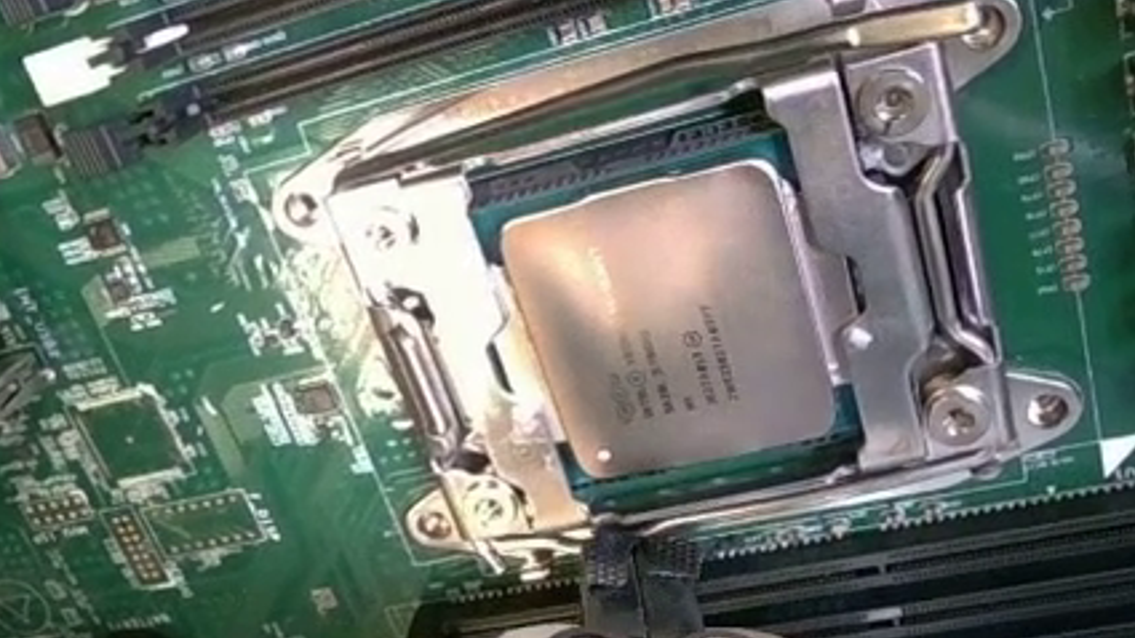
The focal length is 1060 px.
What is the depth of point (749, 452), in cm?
15.0
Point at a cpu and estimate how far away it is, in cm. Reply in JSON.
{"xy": [687, 319], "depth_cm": 14.3}
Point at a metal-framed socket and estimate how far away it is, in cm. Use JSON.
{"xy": [898, 246], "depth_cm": 13.7}
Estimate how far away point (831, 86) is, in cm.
13.0
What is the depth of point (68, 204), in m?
0.159
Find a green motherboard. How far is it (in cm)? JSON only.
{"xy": [172, 268], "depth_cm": 16.1}
